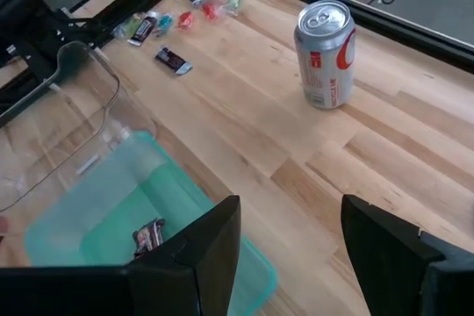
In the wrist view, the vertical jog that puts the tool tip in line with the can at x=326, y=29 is eight centimetres up.
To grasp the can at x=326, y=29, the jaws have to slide right.
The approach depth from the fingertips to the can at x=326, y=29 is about twenty-two centimetres.
